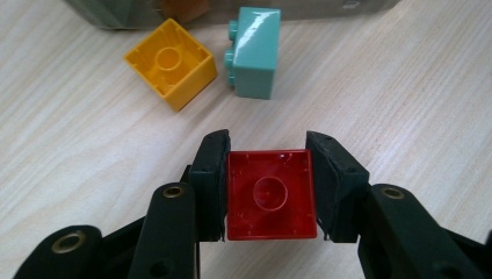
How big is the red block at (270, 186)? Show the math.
Actual size ≈ 2.9 cm
Edge pixels: (270, 151), (272, 239)
Size in the image = √((272 - 270)² + (239 - 151)²) = 88 px
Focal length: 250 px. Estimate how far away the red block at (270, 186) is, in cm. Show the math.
Depth = focal length × actual size / size in the image = 250 × 2.9 / 88 = 8.2 cm
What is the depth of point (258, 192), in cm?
8.8
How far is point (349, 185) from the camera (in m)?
0.073
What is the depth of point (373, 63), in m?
0.142
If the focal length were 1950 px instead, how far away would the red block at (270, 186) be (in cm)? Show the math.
Depth = focal length × actual size / size in the image = 1950 × 2.9 / 88 = 64.3 cm
